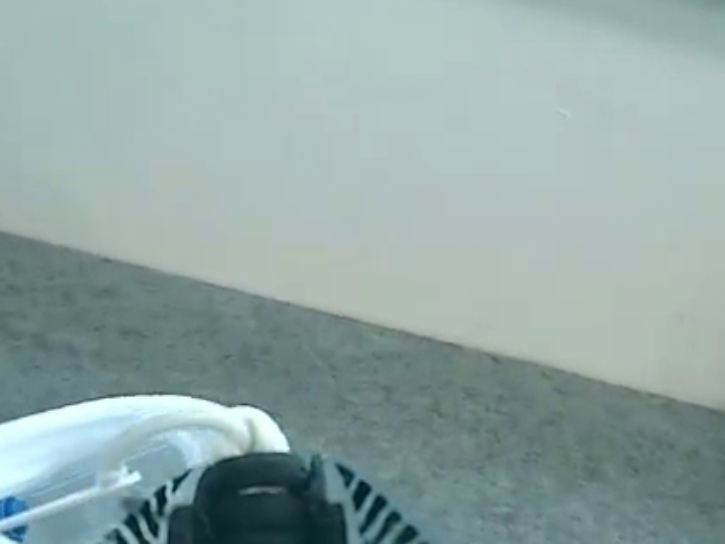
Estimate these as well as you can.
- How far does the camera sit from the pale wall @ x=269, y=118?
A: 21 centimetres
B: 4 centimetres
C: 10 centimetres
D: 45 centimetres
- D
- From where this photo was taken, how far away is the spot at x=546, y=506?
A: 40 centimetres
B: 81 centimetres
- A
- If you measured straight from the pale wall @ x=269, y=118 to the spot at x=529, y=334 with a ruler, what would you get?
A: 21 centimetres
B: 67 centimetres
C: 119 centimetres
D: 38 centimetres
- A
- Q: distance between the spot at x=717, y=267 and the spot at x=666, y=471?
A: 6 centimetres
B: 26 centimetres
C: 13 centimetres
- C
- Depth comparison between the spot at x=336, y=504 and the spot at x=666, y=471: which is farther?
A: the spot at x=336, y=504
B: the spot at x=666, y=471
- B
- What's the straight distance from the spot at x=336, y=504 over to the spot at x=546, y=506?
A: 18 centimetres
B: 31 centimetres
C: 6 centimetres
D: 10 centimetres
- B
- Guess how far the spot at x=367, y=148 is from the lens.
A: 26 centimetres
B: 46 centimetres
- B
